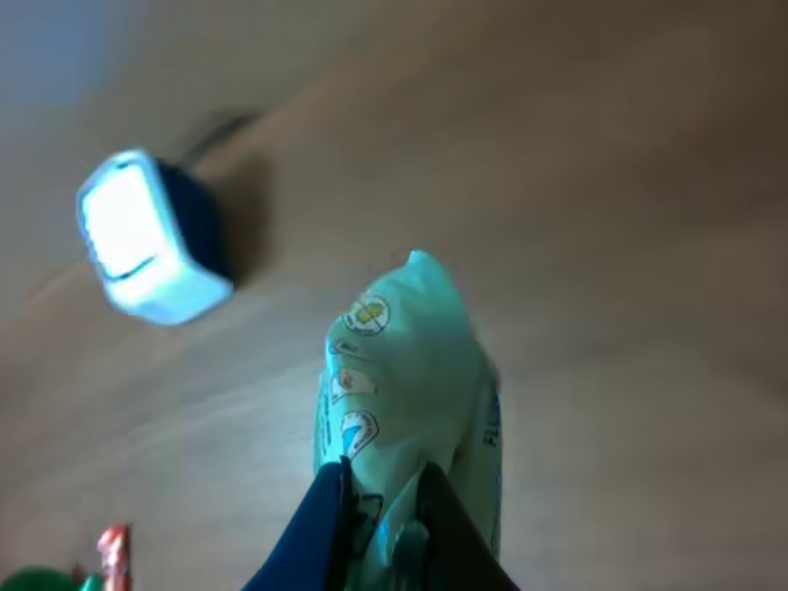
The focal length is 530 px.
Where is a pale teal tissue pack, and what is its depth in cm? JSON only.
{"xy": [407, 394], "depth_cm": 10.5}
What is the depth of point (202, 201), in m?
0.439
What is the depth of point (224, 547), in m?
0.388
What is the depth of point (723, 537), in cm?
21.7
